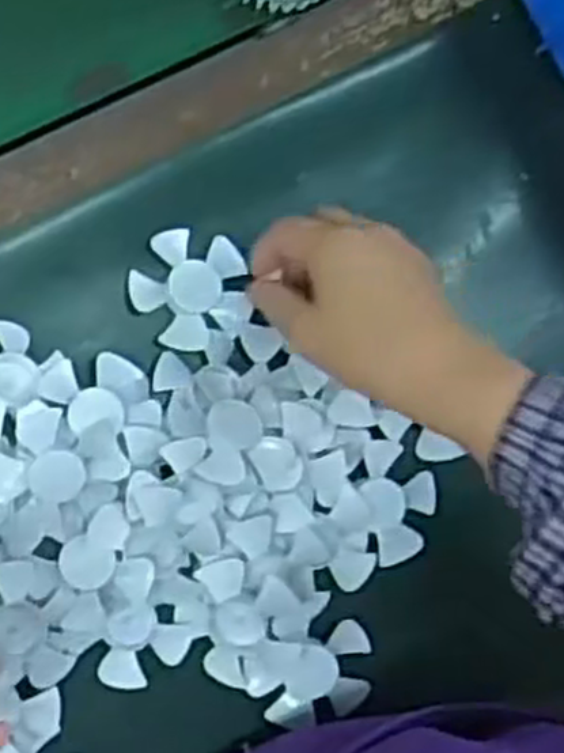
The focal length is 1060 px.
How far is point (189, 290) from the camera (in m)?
0.629
